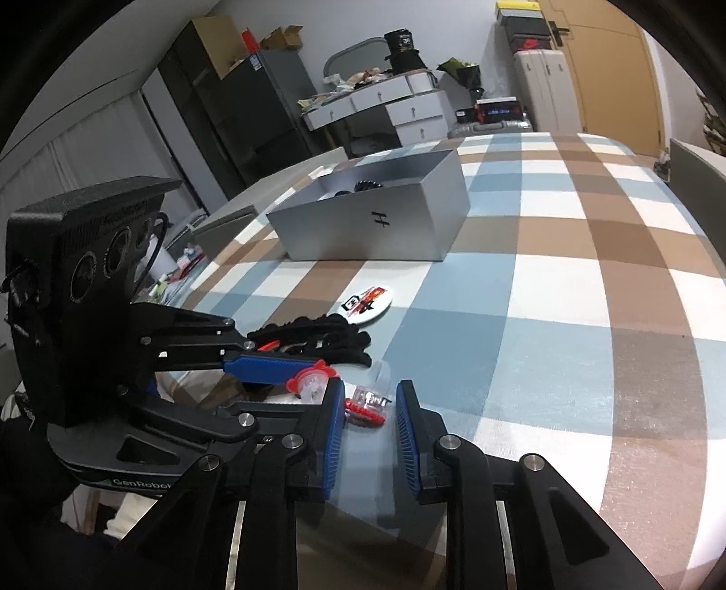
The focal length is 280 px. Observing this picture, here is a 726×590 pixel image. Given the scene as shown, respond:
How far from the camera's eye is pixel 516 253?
18.1 cm

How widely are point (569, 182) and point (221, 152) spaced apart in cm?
286.5

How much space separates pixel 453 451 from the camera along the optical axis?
7.2 cm

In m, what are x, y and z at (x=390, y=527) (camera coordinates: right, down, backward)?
(0.008, 0.086, -0.090)

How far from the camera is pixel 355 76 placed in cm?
136.9

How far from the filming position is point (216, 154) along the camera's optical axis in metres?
2.112

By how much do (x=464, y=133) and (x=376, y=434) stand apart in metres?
1.522

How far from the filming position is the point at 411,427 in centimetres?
8.9

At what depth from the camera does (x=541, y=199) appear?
0.725 ft

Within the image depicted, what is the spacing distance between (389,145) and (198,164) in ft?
6.737

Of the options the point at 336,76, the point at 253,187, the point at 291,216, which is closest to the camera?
the point at 291,216

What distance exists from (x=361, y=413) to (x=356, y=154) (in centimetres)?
213.6

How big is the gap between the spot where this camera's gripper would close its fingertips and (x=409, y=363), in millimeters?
31

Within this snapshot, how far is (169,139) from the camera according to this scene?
202.4 cm

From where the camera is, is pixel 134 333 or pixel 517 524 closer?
pixel 517 524

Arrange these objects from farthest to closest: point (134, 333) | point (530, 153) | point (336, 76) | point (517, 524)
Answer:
point (336, 76), point (530, 153), point (134, 333), point (517, 524)

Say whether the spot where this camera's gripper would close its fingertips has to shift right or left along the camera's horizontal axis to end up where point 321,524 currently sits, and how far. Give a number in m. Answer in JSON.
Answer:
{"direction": "left", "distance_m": 0.023}

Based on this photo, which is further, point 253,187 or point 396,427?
point 253,187

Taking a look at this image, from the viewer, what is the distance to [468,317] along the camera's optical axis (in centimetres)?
15.7

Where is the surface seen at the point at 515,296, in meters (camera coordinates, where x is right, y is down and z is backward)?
(0.088, -0.012, -0.154)

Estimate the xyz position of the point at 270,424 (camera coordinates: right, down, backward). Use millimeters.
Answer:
(-44, 48, -111)

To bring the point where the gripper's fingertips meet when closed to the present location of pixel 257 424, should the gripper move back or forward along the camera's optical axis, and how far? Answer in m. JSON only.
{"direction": "back", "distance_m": 0.025}

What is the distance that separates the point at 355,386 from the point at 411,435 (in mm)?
69

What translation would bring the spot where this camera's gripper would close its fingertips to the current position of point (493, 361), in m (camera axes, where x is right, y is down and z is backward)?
(0.061, -0.014, -0.001)

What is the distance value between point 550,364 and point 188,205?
361.6cm

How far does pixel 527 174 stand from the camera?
0.896 feet
